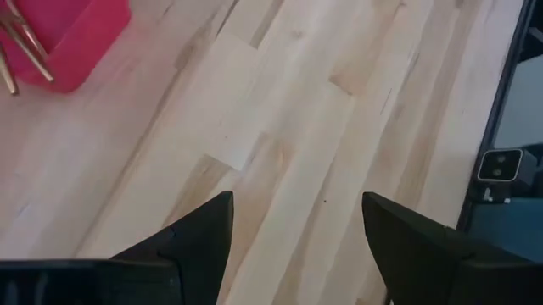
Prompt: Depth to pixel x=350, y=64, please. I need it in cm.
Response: around 33.1 centimeters

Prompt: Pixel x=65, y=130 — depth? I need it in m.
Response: around 0.246 meters

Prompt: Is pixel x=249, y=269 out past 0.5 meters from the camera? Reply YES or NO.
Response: NO

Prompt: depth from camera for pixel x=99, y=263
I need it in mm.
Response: around 35 millimeters

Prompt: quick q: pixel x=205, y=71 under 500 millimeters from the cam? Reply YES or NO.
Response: YES

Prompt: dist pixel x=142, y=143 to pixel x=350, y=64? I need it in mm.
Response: around 249 millimeters

